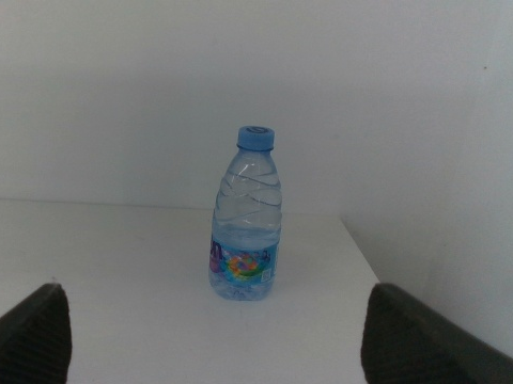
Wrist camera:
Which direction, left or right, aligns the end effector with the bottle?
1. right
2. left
1. right
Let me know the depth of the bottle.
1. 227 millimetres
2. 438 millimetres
2. 438 millimetres
